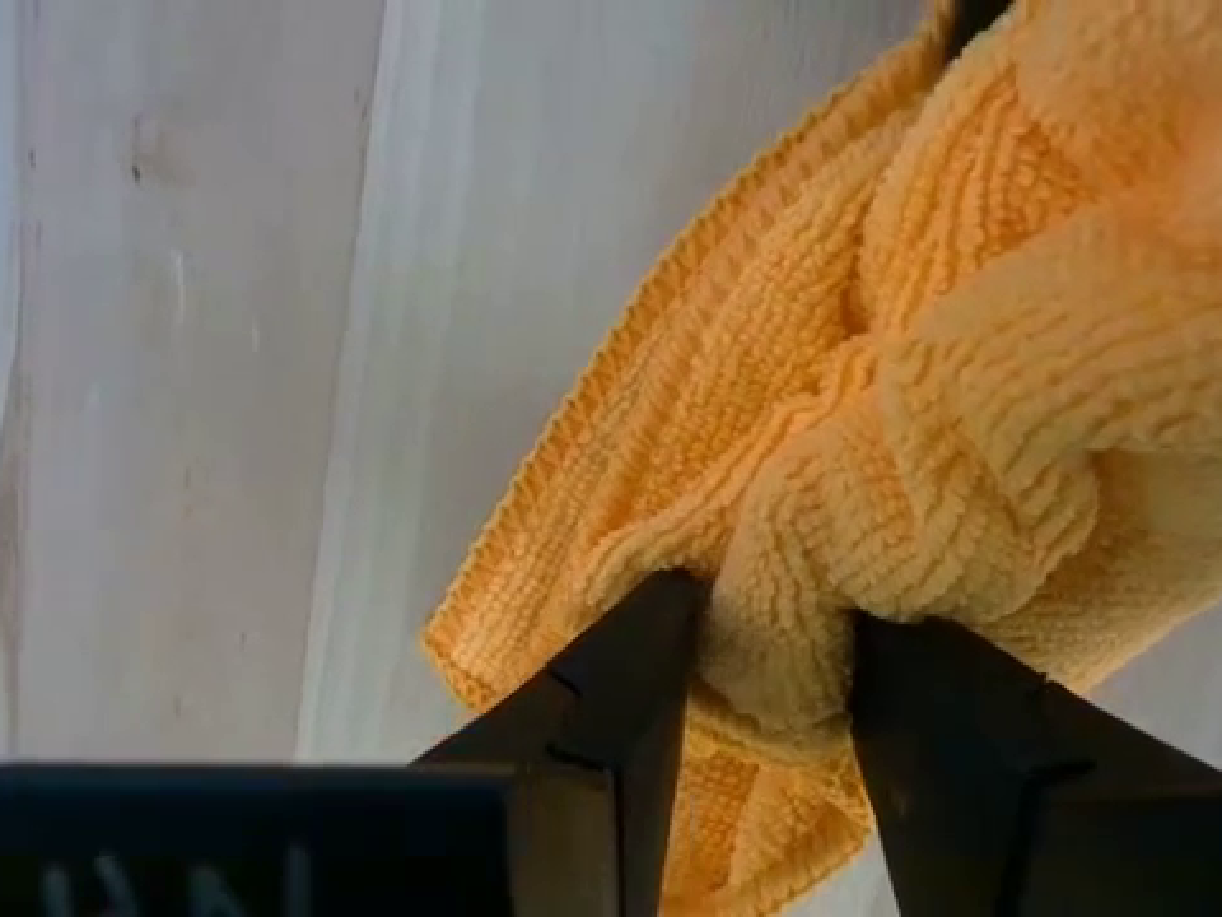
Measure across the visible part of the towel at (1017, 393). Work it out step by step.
Physical size ≈ 7.9 cm
Edge pixels: (795, 129), (1198, 608)
Size in pixels = √((1198 - 795)² + (608 - 129)²) = 626 px
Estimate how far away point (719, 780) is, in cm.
12.2
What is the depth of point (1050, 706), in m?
0.066
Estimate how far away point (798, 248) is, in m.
0.112
